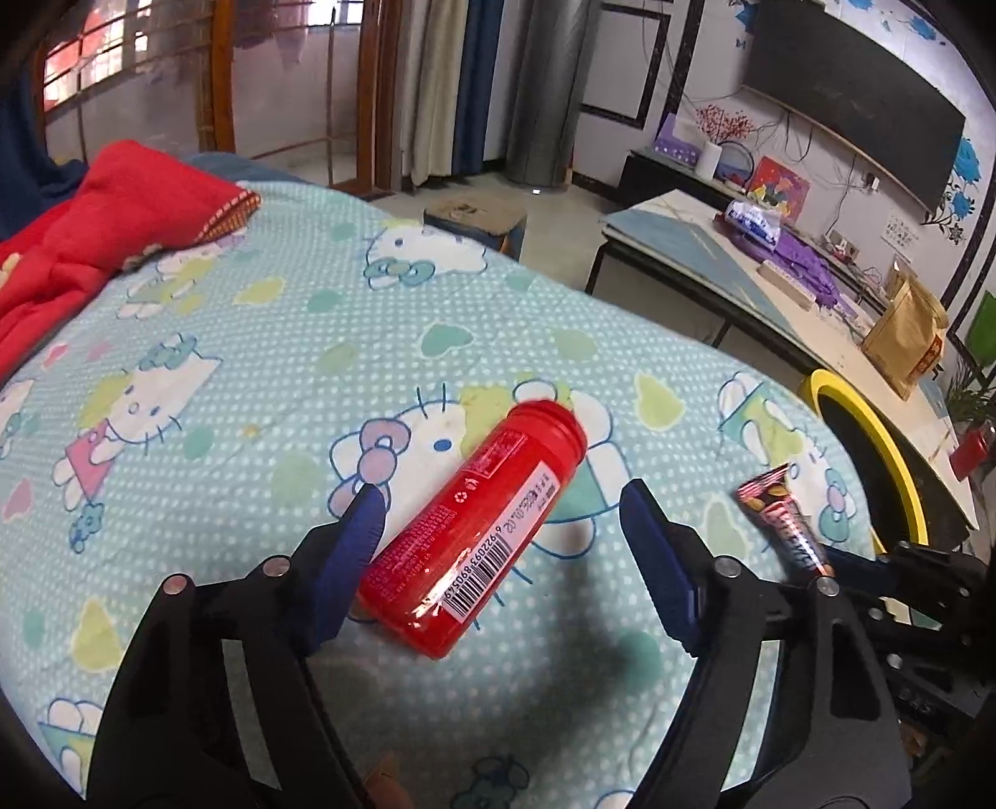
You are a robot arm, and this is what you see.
For the red can at (430,582) to get to the small brown wrapper at (765,495), it must be dragged across the image to the right.
the small brown wrapper at (765,495) is the destination; in depth from the camera, the red can at (430,582) goes farther
